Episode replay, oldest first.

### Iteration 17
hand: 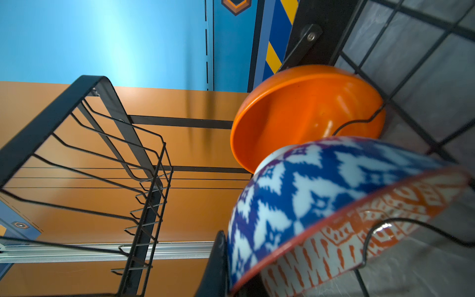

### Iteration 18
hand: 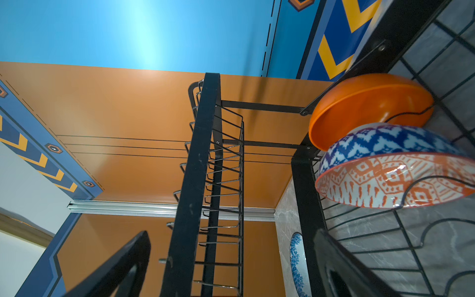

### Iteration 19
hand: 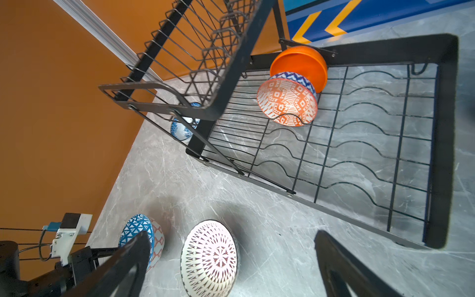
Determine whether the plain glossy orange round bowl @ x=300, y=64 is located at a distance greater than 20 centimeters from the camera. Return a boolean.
True
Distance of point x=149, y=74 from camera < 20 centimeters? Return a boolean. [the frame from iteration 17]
False
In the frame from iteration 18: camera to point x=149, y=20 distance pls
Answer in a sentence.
From where the picture was taken, point x=149, y=20 is about 30.1 centimeters away.
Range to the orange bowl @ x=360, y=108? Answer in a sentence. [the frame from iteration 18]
In camera coordinates, the orange bowl @ x=360, y=108 has a depth of 20.4 centimeters.
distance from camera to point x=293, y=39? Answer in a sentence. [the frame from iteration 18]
The distance from the camera to point x=293, y=39 is 31.4 centimeters.
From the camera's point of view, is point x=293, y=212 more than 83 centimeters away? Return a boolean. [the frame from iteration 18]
False
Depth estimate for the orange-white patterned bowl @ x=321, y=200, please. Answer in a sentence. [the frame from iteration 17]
The z-distance from the camera to the orange-white patterned bowl @ x=321, y=200 is 4.9 centimeters.
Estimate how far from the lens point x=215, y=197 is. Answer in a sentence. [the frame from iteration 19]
The camera sees point x=215, y=197 at a depth of 38.6 centimeters.
